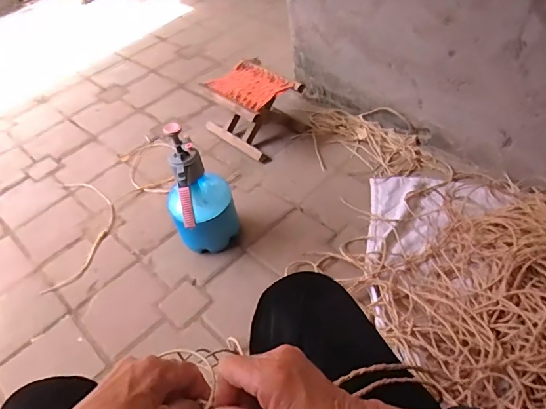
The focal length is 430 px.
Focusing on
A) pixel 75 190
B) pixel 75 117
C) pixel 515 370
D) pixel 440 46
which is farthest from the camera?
pixel 75 117

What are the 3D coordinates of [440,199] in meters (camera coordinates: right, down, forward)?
(0.463, -0.014, 1.204)

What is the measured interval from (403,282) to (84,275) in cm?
81.3

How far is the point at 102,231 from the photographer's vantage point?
126.0cm

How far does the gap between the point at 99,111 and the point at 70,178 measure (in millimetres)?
392

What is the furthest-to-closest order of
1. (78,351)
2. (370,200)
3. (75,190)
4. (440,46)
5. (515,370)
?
(75,190) → (370,200) → (440,46) → (78,351) → (515,370)

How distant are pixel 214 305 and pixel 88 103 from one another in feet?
3.750

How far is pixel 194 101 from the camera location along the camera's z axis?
66.87 inches

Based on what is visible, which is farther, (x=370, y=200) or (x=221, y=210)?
(x=370, y=200)

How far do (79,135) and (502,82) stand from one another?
1.403 meters

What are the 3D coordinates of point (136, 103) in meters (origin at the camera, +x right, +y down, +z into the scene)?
(-0.542, -0.404, 1.729)

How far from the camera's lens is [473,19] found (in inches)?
40.50

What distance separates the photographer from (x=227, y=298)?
105.3 centimetres

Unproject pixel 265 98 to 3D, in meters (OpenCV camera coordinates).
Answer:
(-0.023, -0.324, 1.327)

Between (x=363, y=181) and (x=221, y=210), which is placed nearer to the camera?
(x=221, y=210)

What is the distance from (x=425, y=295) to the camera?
98.1 centimetres

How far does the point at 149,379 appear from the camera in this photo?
309mm

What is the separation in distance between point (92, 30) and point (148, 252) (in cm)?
181.2

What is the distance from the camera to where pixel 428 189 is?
1.217 meters

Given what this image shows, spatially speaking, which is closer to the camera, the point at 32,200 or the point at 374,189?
the point at 374,189

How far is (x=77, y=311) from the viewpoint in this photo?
1.067 m

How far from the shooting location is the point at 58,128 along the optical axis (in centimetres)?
168.1

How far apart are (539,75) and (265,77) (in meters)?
0.762
